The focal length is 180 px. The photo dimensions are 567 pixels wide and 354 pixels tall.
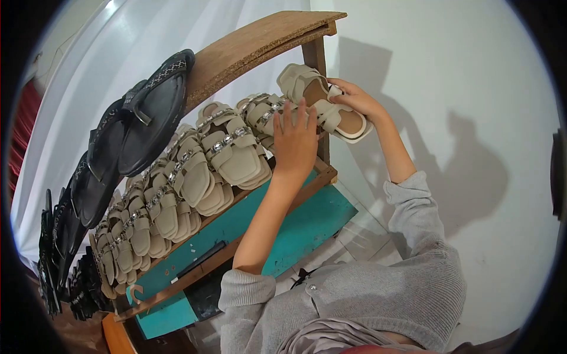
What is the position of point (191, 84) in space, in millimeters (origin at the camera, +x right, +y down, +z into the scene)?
(-133, -124, 202)

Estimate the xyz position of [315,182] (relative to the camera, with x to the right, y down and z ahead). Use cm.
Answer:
(9.3, 2.5, 60.3)

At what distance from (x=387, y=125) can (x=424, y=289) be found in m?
0.291

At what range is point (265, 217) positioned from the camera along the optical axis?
29.5 cm

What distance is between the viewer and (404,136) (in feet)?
1.925

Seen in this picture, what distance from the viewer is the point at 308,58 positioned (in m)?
0.367

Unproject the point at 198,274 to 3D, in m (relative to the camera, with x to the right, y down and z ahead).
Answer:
(-0.324, 0.358, 0.526)

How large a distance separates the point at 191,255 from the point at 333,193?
0.780 metres

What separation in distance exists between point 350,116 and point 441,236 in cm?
27.7

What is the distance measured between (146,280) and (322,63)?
1359mm

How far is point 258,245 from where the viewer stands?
0.296 metres

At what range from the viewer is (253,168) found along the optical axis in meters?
0.313

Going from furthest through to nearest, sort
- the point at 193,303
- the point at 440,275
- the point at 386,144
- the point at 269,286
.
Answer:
the point at 193,303, the point at 386,144, the point at 269,286, the point at 440,275

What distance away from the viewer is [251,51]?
199 millimetres

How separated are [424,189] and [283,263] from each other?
1.966 ft

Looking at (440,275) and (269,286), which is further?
(269,286)

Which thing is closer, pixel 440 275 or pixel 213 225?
pixel 440 275

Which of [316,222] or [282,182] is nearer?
[282,182]

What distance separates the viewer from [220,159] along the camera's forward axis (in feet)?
1.052

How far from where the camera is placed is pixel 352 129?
337 millimetres

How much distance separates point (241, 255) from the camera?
0.305m

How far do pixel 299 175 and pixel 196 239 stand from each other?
0.767 meters

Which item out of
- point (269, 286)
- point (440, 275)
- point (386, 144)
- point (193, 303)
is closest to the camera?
point (440, 275)
